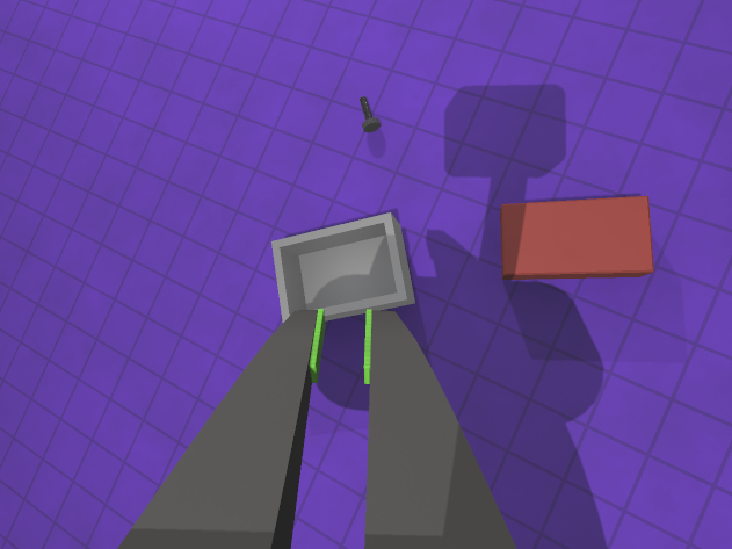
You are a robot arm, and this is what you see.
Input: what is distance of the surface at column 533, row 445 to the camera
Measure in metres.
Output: 0.310 meters
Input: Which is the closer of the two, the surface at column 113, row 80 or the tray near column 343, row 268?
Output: the tray near column 343, row 268
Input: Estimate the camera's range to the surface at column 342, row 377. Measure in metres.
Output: 0.349 meters
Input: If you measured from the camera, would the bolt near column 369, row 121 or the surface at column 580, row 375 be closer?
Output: the surface at column 580, row 375
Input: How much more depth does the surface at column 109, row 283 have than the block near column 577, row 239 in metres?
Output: 0.121 meters
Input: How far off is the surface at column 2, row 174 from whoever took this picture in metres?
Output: 0.463 meters
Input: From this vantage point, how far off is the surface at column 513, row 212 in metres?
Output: 0.305 meters
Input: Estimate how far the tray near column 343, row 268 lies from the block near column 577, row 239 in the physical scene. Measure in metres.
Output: 0.167 meters
